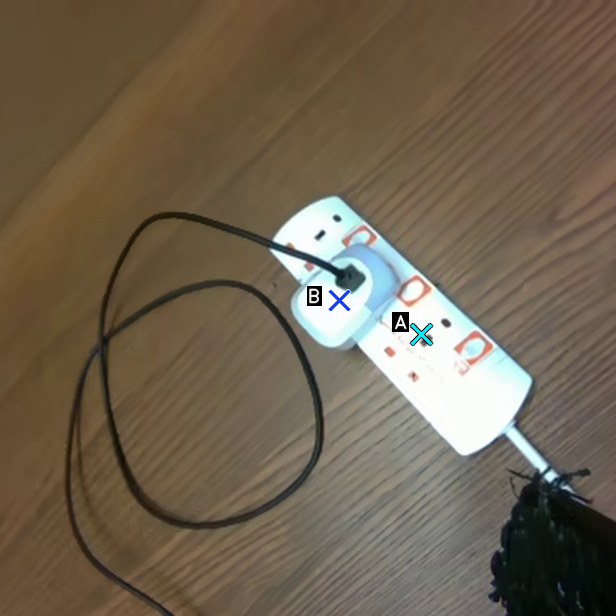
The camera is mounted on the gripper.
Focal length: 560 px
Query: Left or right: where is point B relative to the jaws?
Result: Right
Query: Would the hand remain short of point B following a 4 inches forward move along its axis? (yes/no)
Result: Yes
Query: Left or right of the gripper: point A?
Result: Right
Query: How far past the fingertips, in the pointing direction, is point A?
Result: 10.0 inches
